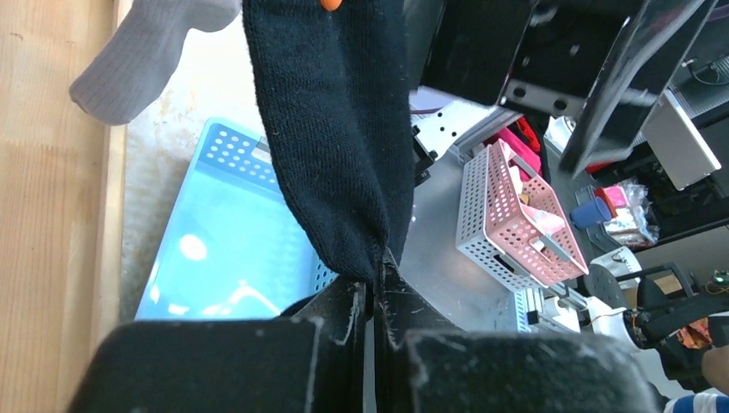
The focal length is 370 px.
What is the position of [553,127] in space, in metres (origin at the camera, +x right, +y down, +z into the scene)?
(0.676, -0.291, 1.366)

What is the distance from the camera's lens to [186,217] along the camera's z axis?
0.450 metres

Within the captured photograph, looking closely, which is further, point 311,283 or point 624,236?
point 624,236

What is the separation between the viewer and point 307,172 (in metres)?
0.107

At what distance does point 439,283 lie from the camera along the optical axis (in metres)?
0.689

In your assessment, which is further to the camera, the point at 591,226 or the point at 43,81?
the point at 591,226

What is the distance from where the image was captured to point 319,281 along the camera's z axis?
50.0 cm

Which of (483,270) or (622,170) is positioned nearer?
(483,270)

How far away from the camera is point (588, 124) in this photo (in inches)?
4.29

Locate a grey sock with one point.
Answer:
(147, 52)

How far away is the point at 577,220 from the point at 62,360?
3.989m

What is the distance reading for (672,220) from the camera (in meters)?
3.718

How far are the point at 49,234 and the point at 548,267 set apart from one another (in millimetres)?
766

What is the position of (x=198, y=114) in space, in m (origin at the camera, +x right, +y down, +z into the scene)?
(-0.245, -0.131, 0.525)

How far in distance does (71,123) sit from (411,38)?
42.9cm

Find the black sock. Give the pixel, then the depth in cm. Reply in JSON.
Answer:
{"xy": [339, 129], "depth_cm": 10.8}

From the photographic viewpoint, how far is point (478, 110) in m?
0.543

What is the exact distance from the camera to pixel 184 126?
19.77 inches

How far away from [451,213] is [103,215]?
0.633 metres
